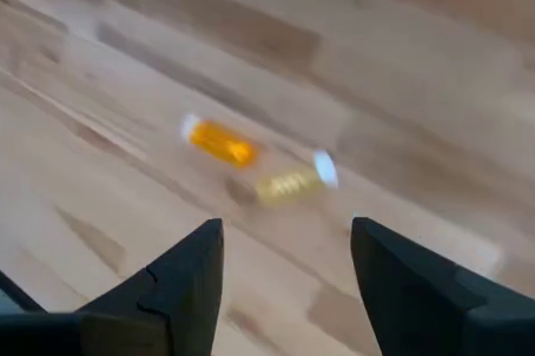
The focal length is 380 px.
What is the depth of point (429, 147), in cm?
28.5
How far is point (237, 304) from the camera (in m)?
0.35
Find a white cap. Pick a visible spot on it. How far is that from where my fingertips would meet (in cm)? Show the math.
Where the fingertips would meet: at (294, 232), depth ~ 10.9 cm
White cap: at (324, 163), depth ~ 31.4 cm
Ahead = object depth - fingertip depth = 31.4 - 10.9 = 20.5 cm
Right of the fingertips ~ 4.5 cm
Down from the fingertips ~ -2.2 cm
Straight-line distance = sqrt(ahead**2 + right**2 + down**2) = sqrt(20.5**2 + 4.5**2 + (-2.2)**2) = 21.1 cm
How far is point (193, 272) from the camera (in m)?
0.07
